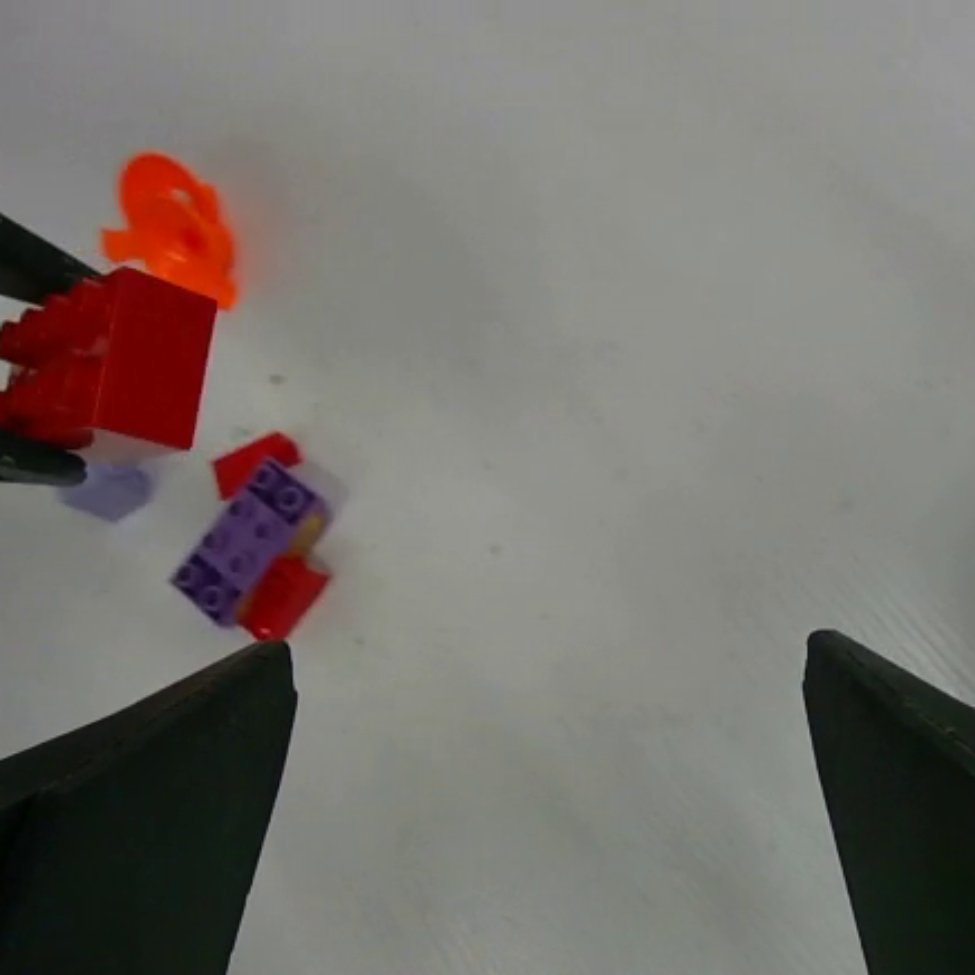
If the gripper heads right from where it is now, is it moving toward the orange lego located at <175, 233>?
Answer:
no
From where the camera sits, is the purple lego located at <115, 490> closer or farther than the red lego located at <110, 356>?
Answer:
farther
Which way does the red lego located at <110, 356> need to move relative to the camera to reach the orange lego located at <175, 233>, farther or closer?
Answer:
farther
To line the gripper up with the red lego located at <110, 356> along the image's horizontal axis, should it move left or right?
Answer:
left
